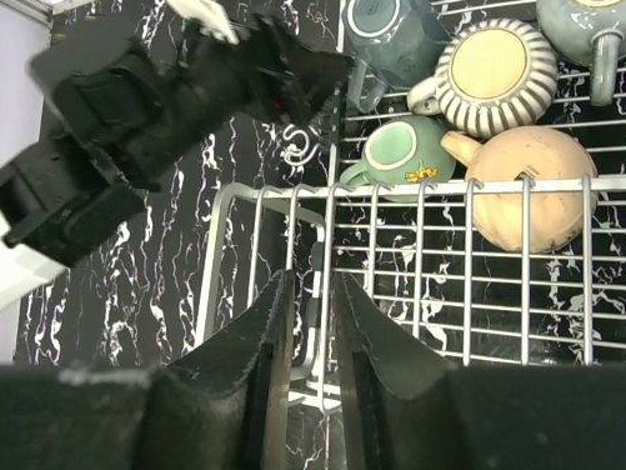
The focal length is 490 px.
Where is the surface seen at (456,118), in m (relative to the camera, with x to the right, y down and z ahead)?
(0.123, -0.100, 0.415)

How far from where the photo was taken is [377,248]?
0.546 metres

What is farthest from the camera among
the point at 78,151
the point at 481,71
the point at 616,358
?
the point at 616,358

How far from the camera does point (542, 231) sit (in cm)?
35.6

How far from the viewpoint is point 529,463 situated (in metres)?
0.032

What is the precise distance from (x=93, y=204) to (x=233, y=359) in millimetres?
281

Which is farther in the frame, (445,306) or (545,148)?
(445,306)

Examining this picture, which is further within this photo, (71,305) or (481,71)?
(71,305)

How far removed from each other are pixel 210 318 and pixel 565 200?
266 mm

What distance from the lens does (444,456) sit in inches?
1.97

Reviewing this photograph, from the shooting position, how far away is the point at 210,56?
363 millimetres

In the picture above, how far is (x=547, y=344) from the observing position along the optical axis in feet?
1.501

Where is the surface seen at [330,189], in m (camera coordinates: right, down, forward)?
(0.012, -0.032, 0.346)

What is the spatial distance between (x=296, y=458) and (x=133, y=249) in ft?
1.236

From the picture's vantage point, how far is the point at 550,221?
0.351 meters

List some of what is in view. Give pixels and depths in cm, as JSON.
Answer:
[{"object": "striped cup", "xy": [489, 75], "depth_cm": 39.0}, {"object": "dark teal cup", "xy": [392, 23], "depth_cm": 39.8}, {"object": "green cup", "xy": [405, 154], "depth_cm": 43.6}]

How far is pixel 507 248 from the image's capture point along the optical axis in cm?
38.6

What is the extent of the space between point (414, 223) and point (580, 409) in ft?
1.664
